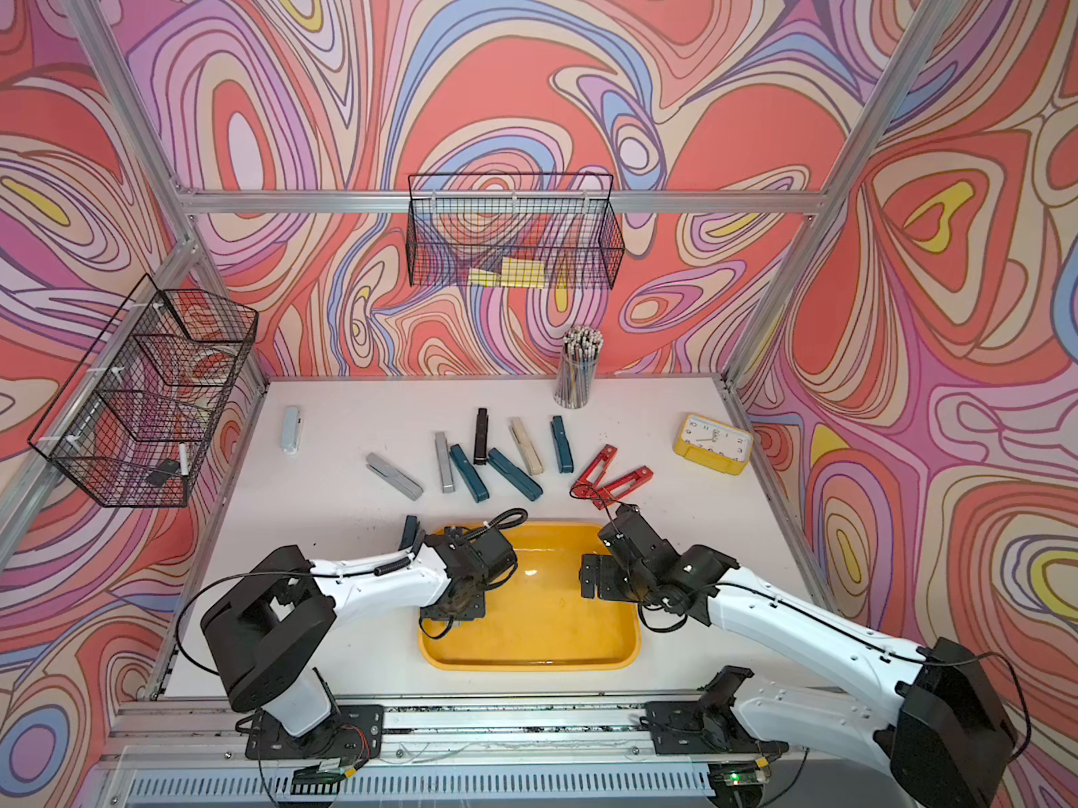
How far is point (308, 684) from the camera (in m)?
0.559
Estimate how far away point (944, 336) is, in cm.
70.0
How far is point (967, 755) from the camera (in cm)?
40.5
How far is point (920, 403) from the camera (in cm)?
73.7
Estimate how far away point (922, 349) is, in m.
0.734
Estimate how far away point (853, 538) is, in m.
0.869
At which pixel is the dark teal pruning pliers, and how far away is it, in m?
(410, 530), 0.939 m
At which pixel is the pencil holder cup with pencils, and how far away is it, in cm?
(581, 346), 103.8 cm
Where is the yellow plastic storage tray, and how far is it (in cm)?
(540, 619), 85.1 cm
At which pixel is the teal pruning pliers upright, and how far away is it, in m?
(565, 453), 1.047 m
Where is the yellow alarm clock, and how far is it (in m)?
(708, 442), 1.072 m
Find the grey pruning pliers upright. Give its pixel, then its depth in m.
(440, 443), 1.073 m
